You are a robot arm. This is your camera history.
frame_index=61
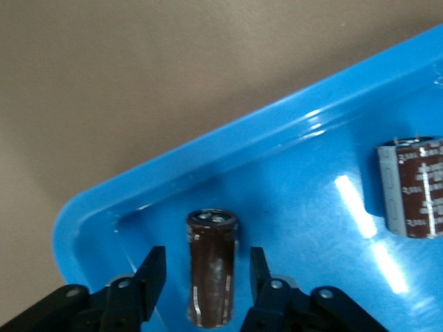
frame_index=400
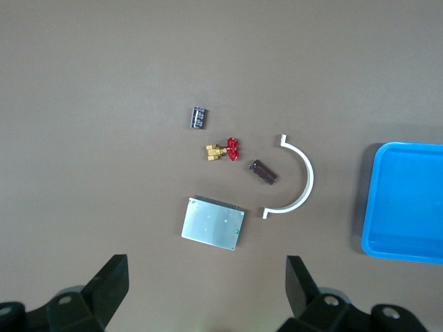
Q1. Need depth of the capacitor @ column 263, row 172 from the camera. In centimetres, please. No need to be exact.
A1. 61 cm

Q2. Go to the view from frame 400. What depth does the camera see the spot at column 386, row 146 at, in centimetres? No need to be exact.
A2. 56 cm

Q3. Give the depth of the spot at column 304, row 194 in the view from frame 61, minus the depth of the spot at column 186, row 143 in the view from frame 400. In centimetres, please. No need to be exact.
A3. -48 cm

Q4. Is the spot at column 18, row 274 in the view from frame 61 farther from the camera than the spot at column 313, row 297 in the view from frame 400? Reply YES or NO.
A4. YES

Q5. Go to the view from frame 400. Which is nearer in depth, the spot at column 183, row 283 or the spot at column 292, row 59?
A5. the spot at column 292, row 59

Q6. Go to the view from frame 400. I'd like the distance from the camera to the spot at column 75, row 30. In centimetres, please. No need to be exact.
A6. 62 cm

